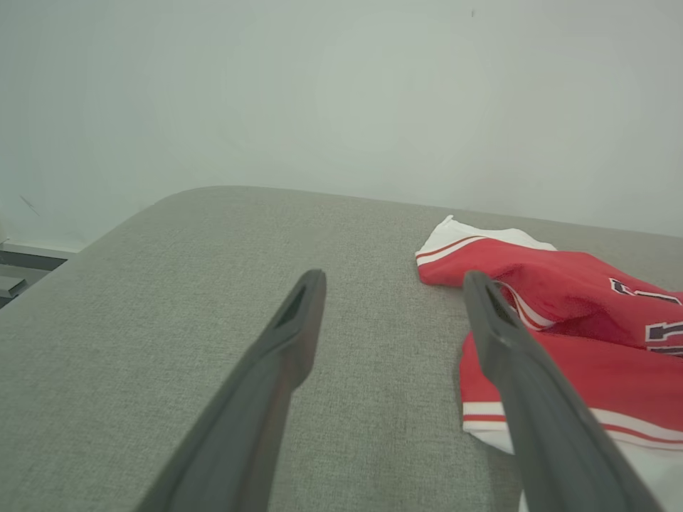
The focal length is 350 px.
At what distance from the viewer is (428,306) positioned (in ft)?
0.865

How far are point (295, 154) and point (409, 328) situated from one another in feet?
1.513

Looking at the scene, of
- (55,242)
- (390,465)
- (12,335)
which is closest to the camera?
(390,465)

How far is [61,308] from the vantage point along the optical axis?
0.920 feet

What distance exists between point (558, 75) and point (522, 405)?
0.605 meters

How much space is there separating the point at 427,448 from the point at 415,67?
1.727ft

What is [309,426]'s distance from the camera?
19.4cm

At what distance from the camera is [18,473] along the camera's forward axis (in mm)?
181

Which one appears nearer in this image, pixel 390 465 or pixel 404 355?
pixel 390 465

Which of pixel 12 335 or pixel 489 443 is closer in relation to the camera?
pixel 489 443

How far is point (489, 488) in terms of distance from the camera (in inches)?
6.54

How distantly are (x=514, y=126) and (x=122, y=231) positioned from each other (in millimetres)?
571

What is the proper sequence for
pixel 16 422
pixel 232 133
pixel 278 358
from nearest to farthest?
pixel 278 358, pixel 16 422, pixel 232 133

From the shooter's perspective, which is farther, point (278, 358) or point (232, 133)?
point (232, 133)

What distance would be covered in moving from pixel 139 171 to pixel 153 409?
61.0cm

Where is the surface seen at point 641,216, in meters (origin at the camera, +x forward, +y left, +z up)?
(0.575, -0.561, 0.073)

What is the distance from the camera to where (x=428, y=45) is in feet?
1.641

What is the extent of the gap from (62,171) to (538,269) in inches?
33.92

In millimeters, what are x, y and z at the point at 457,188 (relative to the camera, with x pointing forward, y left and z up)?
(604, -211, 123)

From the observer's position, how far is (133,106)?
0.626 meters

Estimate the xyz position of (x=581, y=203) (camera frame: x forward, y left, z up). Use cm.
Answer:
(58.3, -44.1, 9.6)

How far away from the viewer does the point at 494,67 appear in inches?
19.65

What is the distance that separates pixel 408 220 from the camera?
1.300ft
